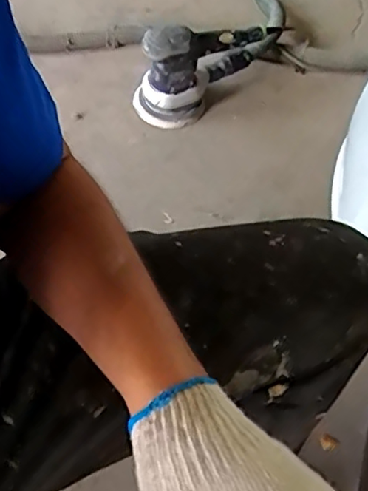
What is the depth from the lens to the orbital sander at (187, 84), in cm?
114.4
